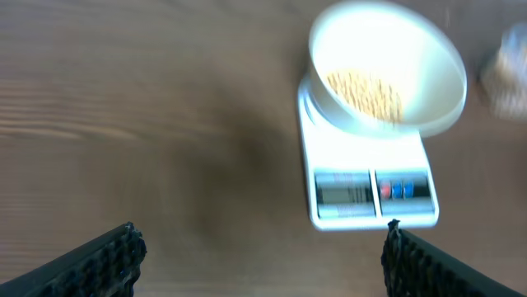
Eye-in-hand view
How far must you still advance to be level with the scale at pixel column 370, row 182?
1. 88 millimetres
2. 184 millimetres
2
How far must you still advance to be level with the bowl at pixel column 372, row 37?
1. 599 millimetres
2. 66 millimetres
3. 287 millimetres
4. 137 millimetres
3
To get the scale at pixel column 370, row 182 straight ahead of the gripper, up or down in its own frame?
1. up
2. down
2
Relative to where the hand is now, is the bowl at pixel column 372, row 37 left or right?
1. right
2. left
1
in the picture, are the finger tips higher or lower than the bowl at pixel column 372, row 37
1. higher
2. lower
2
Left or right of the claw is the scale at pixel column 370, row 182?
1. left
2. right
2
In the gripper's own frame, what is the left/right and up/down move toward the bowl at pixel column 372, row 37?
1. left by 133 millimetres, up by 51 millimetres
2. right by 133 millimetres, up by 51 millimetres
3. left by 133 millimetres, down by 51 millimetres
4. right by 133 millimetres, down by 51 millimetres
2
